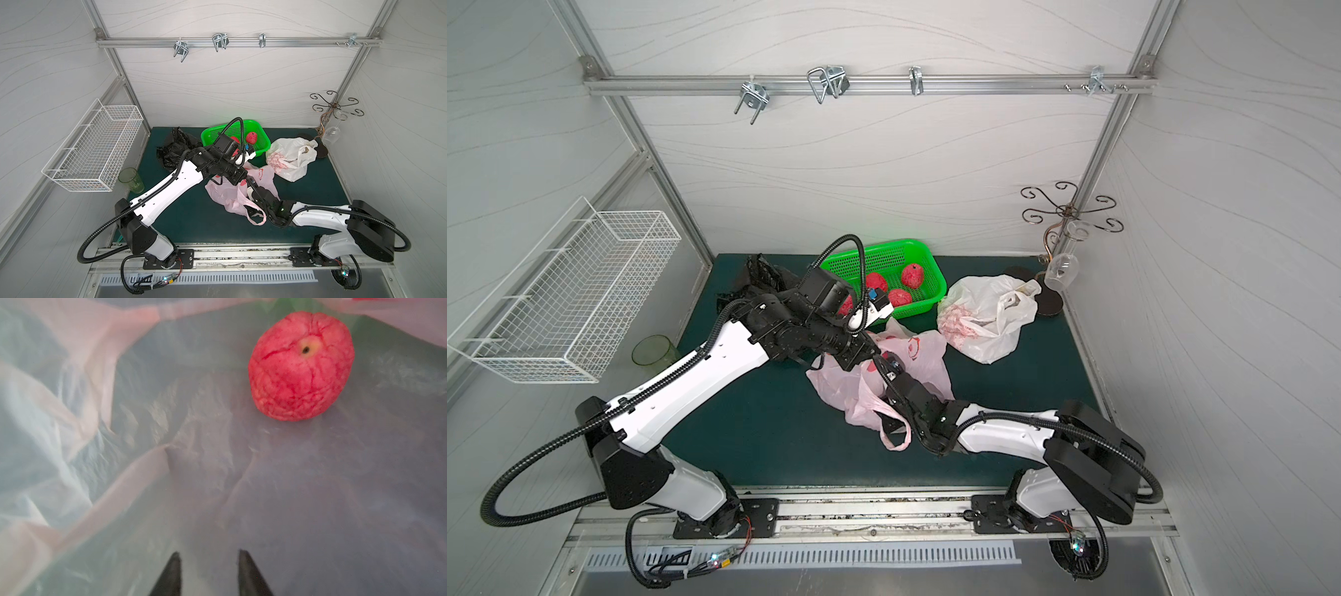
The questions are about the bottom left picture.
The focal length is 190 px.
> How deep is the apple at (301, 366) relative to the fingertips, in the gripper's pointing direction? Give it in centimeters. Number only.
8
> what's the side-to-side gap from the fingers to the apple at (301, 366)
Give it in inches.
right 3
